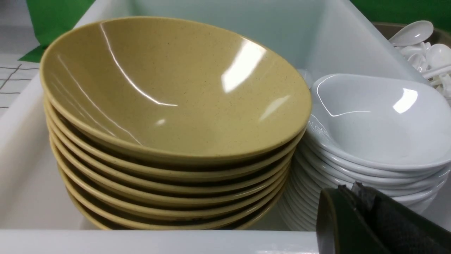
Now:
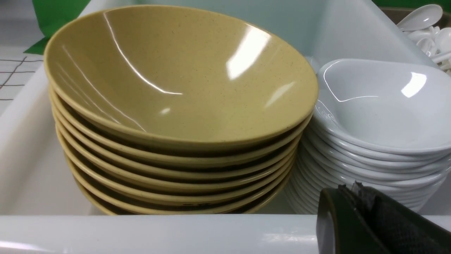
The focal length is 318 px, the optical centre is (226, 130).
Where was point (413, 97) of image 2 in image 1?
[405, 113]
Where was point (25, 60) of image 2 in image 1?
[20, 67]
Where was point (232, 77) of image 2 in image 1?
[226, 89]
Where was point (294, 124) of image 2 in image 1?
[288, 139]
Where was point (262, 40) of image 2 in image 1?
[257, 54]
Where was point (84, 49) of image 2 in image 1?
[80, 60]
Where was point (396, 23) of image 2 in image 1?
[389, 38]
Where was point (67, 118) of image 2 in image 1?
[61, 129]
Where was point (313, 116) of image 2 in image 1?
[306, 131]
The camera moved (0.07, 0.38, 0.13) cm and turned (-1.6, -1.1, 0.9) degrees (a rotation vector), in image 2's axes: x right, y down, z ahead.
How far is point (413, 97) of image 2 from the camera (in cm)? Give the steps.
In image 1: (405, 113)
Lens distortion: small
Without the rotation = (405, 113) rotated by (1.6, 1.1, -0.9) degrees = (413, 101)
Disparity in y = 101 - 97 = 4 px, too small to triangulate
Depth ~ 30.2 cm
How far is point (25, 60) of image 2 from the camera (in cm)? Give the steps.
In image 1: (20, 67)
Lens distortion: small
Without the rotation = (20, 67) rotated by (1.6, 1.1, -0.9) degrees = (26, 62)
Disparity in y = 62 - 60 = 2 px, too small to triangulate
Depth ~ 59.6 cm
